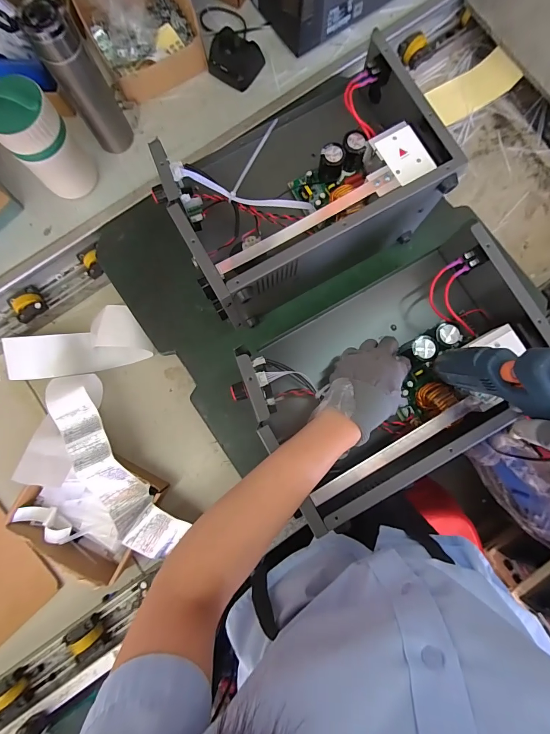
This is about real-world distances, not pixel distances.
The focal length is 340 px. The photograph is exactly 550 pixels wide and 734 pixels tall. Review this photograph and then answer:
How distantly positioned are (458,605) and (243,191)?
1.820 ft

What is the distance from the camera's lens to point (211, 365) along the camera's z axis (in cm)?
57.9

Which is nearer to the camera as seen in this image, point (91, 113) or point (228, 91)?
point (91, 113)

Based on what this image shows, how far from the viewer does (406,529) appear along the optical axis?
50.7cm

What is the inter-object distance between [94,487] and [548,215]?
102.8 centimetres

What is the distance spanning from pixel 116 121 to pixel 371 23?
534 millimetres

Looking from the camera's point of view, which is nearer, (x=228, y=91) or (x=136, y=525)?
(x=136, y=525)

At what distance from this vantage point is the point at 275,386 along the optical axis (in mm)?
476

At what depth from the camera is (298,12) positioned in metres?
0.568

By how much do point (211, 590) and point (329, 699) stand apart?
5.00 inches

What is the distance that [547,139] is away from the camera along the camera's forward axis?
2.316ft

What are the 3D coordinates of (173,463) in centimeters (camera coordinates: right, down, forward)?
(-19.3, 18.2, 64.0)

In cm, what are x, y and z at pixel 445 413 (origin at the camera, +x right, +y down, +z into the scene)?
(19.8, 5.3, 39.2)

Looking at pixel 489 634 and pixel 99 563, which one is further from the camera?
pixel 99 563

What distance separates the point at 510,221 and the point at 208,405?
70.4cm

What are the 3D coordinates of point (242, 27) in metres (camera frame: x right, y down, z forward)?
(-0.065, -0.672, 0.648)

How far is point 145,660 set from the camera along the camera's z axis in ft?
0.751

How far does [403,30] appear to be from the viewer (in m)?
0.667

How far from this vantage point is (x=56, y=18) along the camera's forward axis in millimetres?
421

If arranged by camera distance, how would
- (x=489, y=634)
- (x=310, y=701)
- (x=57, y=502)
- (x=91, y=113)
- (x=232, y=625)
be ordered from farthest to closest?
(x=57, y=502) → (x=91, y=113) → (x=232, y=625) → (x=489, y=634) → (x=310, y=701)

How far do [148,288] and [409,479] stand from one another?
0.499 m

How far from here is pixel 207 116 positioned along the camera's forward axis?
0.624 m

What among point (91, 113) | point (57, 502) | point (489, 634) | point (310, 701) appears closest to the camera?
point (310, 701)
